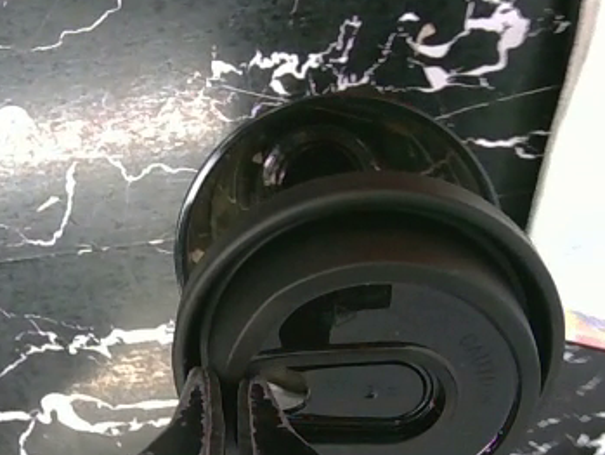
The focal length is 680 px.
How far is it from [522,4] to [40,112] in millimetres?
186

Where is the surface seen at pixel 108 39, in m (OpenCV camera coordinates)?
(-0.074, -0.071, 0.259)

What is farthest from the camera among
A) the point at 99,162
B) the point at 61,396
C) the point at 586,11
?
the point at 61,396

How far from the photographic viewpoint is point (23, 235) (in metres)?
0.28

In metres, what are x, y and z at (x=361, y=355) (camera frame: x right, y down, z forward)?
(0.012, 0.027, 0.143)

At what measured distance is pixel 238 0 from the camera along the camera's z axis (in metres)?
0.26

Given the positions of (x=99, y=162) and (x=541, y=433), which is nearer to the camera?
(x=99, y=162)

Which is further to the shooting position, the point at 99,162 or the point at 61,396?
the point at 61,396

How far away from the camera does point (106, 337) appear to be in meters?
0.29

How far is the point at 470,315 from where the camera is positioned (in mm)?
140

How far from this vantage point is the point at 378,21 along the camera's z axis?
261 millimetres

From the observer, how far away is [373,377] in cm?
14.8

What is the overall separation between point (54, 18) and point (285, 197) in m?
0.16

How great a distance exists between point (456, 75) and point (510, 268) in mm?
137

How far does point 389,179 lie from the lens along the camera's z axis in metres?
0.14

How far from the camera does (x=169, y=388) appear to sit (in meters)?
0.30

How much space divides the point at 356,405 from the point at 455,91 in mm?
155

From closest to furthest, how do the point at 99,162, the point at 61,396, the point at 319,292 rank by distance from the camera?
the point at 319,292
the point at 99,162
the point at 61,396

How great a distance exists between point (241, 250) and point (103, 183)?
0.491ft

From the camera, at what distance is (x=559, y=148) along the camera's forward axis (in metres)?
0.26

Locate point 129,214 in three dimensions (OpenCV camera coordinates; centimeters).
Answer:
(-7.2, -0.5, 27.8)

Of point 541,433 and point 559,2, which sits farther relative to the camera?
point 541,433

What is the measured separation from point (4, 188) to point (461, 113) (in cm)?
18.6
